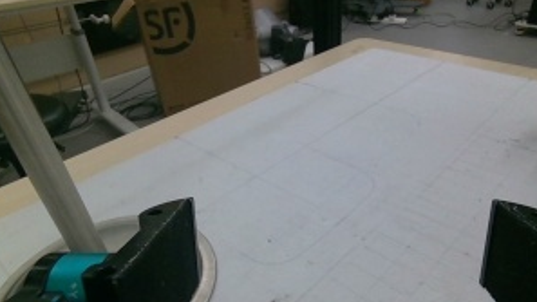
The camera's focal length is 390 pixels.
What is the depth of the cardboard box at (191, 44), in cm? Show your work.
Physical span ≈ 50.7 cm
Opposite edges: (147, 50), (255, 37)
Span in the image = √((255 - 147)² + (50 - 37)²) = 109 px
Distance = focal length · physical span / span in the image = 390 · 50.7 / 109 = 181.4 cm
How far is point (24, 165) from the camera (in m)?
0.201
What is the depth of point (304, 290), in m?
0.261
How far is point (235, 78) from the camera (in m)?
2.006
